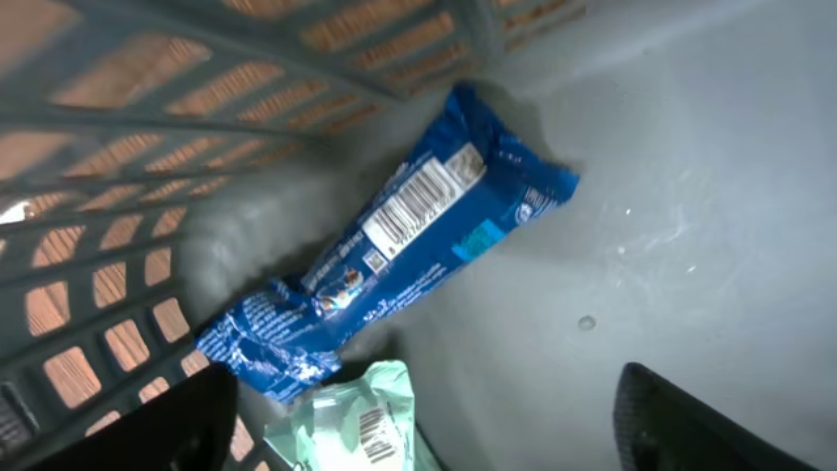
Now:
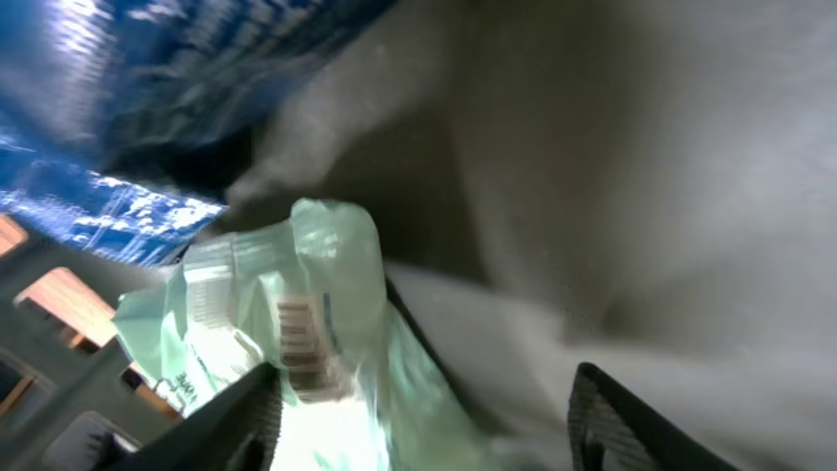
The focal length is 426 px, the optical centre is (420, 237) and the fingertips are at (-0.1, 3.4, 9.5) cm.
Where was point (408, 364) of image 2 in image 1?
[419, 453]
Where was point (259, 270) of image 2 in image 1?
[351, 399]
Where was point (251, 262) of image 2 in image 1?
[346, 396]
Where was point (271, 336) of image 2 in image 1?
[355, 432]
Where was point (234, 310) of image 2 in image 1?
[339, 415]
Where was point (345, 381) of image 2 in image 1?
[400, 452]
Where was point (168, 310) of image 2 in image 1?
[299, 425]
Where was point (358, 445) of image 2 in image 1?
out of view
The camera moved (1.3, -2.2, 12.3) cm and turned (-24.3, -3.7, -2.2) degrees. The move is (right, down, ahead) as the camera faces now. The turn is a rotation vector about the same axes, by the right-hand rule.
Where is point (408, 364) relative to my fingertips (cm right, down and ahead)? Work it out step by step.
In image 1: (419, 453)
Lens distortion: small
Corrected for the turn = (419, 453) rotated by (24.3, 3.7, 2.2) degrees = (441, 257)
Shift in y = 257 - 364 = -107 px
Pixels from centre = 257 - 237 = 20 px
Depth = (focal length * move down - pixels from centre * move ahead) / shift = (426 * (-2.2) - 20 * 12.3) / (-107) = (-937.2 - 246) / (-107) = -1183.2 / (-107) = 11.1 cm
Right of the camera = (x - centre x) * depth / focal length = (408 - 420) * 11.1 / 426 = -0.3 cm
Down from the camera = (y - centre y) * depth / focal length = (364 - 237) * 11.1 / 426 = 3.3 cm
From the fingertips = (right, down, depth) - fingertips = (-0.3, 3.3, 11.1) - (-0.1, 3.4, 9.5) = (-0.2, -0.1, 1.6) cm
Between the fingers? maybe
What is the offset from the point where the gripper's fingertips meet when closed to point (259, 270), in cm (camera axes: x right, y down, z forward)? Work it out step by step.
In image 1: (351, 399)
Lens distortion: small
Corrected for the turn = (351, 399) rotated by (24.3, 3.7, 2.2) degrees = (380, 209)
Shift in x = 380 - 259 = 121 px
Pixels from centre = 380 - 420 = -40 px
Depth = (focal length * move right - pixels from centre * move ahead) / shift = (426 * 1.3 - (-40) * 12.3) / 121 = (553.8 - (-492)) / 121 = 1045.8 / 121 = 8.6 cm
Right of the camera = (x - centre x) * depth / focal length = (259 - 420) * 8.6 / 426 = -3.3 cm
Down from the camera = (y - centre y) * depth / focal length = (270 - 237) * 8.6 / 426 = 0.7 cm
From the fingertips = (right, down, depth) - fingertips = (-3.3, 0.7, 8.6) - (-0.1, 3.4, 9.5) = (-3.2, -2.7, -0.9) cm
Between the fingers? no
